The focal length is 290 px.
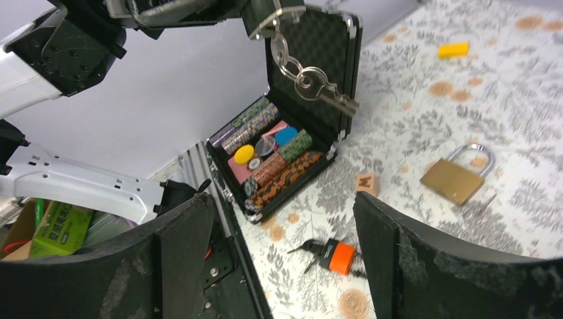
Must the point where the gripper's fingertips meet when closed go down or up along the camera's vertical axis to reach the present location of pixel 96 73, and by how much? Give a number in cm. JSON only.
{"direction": "up", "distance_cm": 10.1}

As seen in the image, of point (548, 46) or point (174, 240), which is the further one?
point (548, 46)

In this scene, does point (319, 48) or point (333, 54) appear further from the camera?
point (319, 48)

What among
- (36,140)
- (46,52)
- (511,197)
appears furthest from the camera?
(36,140)

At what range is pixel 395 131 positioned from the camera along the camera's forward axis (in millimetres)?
523

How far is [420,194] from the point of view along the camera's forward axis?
435mm

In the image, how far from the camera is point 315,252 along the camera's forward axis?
1.441 feet

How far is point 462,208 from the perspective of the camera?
0.397m

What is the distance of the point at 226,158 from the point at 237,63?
9.18 inches

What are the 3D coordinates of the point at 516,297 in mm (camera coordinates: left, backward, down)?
(-40, -49, 23)

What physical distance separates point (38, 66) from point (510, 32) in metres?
0.719

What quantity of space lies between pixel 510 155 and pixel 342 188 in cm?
25.0

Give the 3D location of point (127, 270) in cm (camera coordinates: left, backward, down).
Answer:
(3.8, -7.0, 2.6)

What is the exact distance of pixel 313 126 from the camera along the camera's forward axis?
567 mm

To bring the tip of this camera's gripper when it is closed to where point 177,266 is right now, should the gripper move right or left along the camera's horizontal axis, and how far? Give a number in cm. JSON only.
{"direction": "left", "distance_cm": 3.7}

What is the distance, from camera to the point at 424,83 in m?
0.556

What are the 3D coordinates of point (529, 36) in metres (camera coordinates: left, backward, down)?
(-0.440, -0.510, -0.227)

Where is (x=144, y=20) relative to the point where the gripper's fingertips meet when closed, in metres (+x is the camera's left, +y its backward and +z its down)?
(0.074, -0.002, -0.094)

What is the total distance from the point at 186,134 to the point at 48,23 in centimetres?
52.8

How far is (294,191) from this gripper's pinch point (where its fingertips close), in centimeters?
37.5

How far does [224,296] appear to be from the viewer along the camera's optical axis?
19.00 inches

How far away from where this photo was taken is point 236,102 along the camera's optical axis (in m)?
0.754

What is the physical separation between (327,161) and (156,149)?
473mm

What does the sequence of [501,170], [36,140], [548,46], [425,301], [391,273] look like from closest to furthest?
[425,301] < [391,273] < [501,170] < [548,46] < [36,140]

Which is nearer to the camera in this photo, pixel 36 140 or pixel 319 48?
pixel 319 48

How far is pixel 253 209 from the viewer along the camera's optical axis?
0.519 meters

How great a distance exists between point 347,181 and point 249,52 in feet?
1.305
